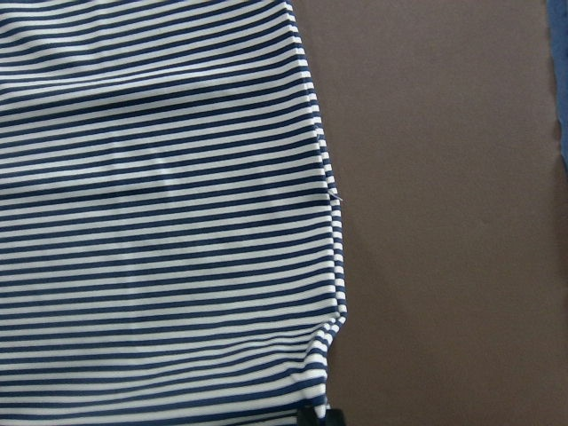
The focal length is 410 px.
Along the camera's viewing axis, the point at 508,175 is 206mm out.
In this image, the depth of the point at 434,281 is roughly 206mm.
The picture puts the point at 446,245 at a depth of 207mm.
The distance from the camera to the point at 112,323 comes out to 222mm.
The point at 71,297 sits 225mm from the camera.
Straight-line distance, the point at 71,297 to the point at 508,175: 239mm.
